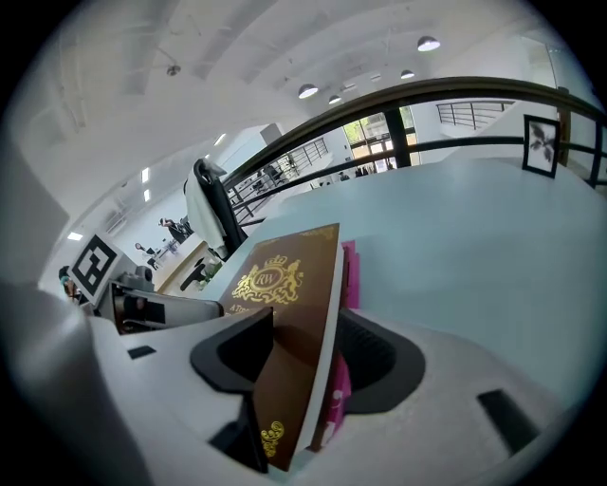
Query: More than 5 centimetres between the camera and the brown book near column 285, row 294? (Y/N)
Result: Y
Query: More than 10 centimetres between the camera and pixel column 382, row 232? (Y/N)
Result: Y
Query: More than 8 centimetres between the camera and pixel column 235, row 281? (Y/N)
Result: Y
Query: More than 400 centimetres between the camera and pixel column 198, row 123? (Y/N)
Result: N
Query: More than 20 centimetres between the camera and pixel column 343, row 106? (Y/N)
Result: Y
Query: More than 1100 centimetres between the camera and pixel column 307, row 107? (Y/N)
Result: N
